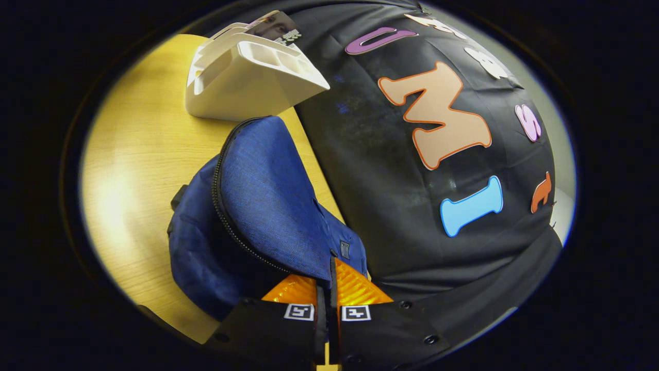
Prompt: From this vantage point, how far off is the bookshelf at (247, 82)?
1. 10.3 inches 2. 6.5 inches
Response: 2

Prompt: How far off is the surface at (409, 213) from whoever took this picture?
1. 19.6 inches 2. 84.3 inches 3. 174.7 inches 4. 40.7 inches
Response: 1

Prompt: Please determine whether the surface at (287, 74) is closer to the camera than the surface at (326, 157).
1. Yes 2. No
Response: 1

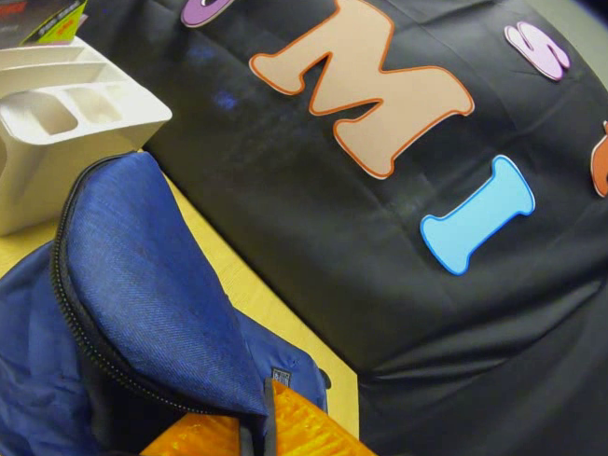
Prompt: From this vantage point, how far off is the surface at (277, 31)?
1. 18.7 inches 2. 12.6 inches 3. 27.8 inches
Response: 1

Prompt: How far off is the surface at (203, 235) from whoever took this picture?
1. 104.2 inches 2. 49.4 inches 3. 23.4 inches 4. 219.7 inches
Response: 3

Prompt: Please determine whether the surface at (514, 274) is closer to the camera than the surface at (119, 325).
1. No 2. Yes
Response: 1

